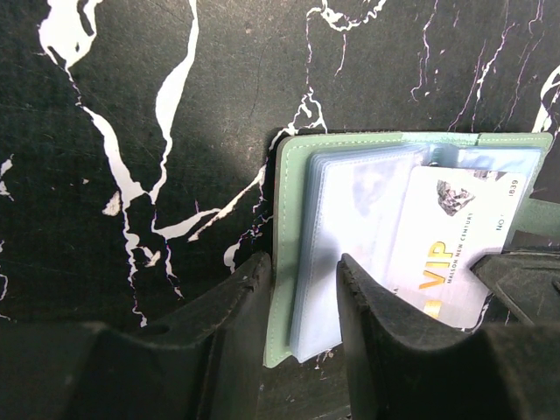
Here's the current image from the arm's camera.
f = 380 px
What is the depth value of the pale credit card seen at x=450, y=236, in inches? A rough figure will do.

7 in

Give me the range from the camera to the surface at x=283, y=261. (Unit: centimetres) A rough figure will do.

15 cm

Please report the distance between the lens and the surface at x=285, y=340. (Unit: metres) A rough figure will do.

0.17 m

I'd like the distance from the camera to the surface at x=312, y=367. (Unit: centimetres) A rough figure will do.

20 cm

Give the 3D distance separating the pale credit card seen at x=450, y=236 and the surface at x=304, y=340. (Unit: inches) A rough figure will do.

3 in

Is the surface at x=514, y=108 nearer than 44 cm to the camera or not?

Yep

